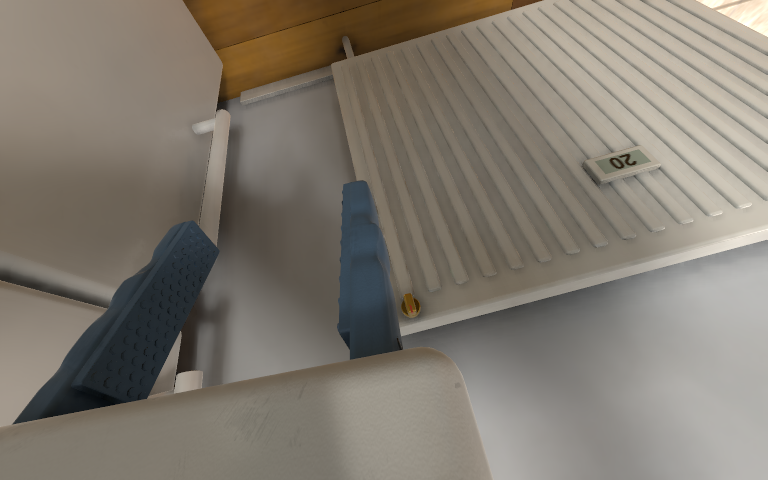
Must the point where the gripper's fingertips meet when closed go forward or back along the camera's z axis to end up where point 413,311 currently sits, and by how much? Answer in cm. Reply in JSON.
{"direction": "forward", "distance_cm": 16.2}

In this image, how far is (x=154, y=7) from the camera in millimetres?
465

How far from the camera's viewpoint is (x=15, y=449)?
5.5 cm

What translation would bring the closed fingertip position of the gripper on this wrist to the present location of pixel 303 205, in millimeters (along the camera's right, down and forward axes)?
(-143, -51, 419)

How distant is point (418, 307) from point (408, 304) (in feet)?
0.062

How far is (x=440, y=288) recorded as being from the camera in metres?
0.334

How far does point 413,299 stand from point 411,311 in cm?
2.4

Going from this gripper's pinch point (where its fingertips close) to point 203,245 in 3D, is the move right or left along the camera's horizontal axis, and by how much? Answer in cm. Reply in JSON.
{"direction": "left", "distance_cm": 7.1}

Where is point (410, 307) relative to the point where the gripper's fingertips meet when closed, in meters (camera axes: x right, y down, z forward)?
(0.045, 0.090, 0.163)

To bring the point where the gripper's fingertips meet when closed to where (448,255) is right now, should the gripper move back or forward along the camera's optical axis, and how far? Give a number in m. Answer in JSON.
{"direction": "forward", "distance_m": 0.215}

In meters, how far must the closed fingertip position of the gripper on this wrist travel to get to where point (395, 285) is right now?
0.227

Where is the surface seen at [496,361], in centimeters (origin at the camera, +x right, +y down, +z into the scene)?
(14.9, 16.0, 36.8)

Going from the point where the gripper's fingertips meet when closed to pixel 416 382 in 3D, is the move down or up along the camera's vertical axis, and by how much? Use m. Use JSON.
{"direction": "down", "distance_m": 0.043}

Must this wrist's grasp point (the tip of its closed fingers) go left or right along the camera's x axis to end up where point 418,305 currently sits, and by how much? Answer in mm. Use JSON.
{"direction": "right", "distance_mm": 56}

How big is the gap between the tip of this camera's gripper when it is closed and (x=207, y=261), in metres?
0.074

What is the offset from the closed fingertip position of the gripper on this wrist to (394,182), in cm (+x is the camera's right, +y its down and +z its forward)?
(3.3, -6.9, 28.9)

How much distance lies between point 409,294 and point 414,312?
0.065ft

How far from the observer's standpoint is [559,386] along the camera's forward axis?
0.344 m

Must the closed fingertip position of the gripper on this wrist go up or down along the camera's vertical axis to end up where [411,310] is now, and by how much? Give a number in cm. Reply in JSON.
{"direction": "down", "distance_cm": 9.3}

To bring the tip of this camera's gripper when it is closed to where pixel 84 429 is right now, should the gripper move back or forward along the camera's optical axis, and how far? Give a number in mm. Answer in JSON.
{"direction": "back", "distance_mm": 79}
